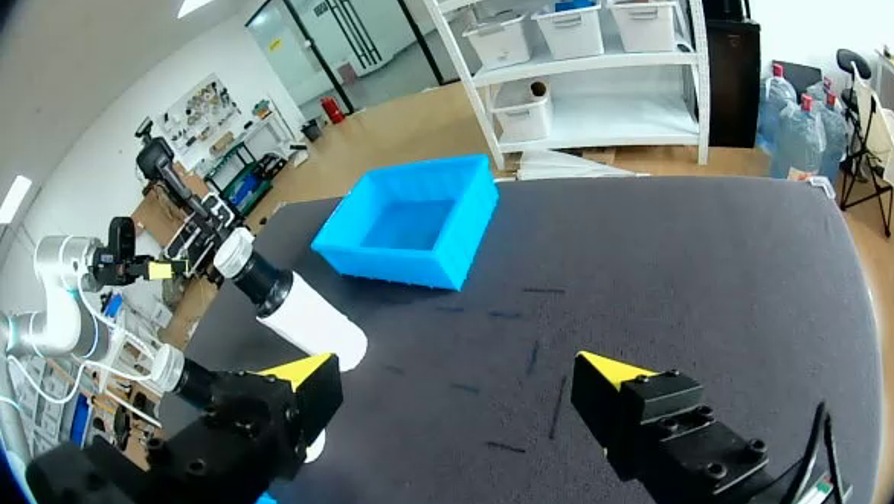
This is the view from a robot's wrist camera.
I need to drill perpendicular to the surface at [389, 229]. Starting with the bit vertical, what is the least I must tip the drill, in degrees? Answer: 4
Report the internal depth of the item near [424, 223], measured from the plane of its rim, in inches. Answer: 3
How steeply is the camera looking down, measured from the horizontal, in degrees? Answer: 41
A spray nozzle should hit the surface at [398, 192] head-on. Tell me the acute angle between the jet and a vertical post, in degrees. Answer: 82
